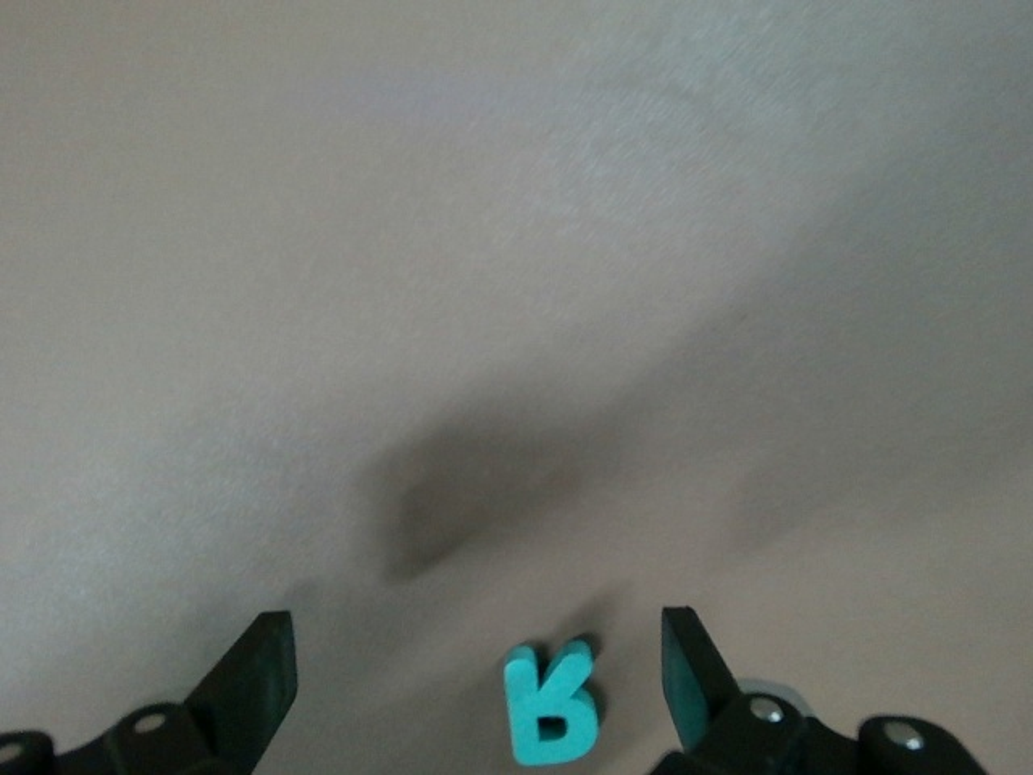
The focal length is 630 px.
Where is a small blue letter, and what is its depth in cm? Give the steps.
Pixel: (554, 719)
Edges: (509, 708), (590, 699)
Size in the image = sqrt((590 - 509)^2 + (708 - 699)^2) = 81 px
Physical size: about 2.4 cm
Depth = focal length * physical size / size in the image = 630 * 2.4 / 81 = 18.7 cm
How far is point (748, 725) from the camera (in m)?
0.100
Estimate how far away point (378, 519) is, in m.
0.183
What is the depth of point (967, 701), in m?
0.190
